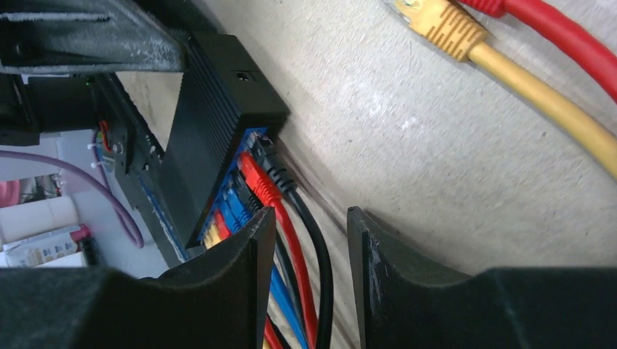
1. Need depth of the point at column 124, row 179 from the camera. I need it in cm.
39.6 cm
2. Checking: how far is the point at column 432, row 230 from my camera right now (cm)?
12.8 cm
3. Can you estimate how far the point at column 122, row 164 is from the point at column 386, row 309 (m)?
0.388 m
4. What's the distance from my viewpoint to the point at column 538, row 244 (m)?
0.102 m
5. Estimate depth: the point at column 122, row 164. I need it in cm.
37.2 cm
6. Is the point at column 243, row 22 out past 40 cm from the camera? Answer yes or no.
no
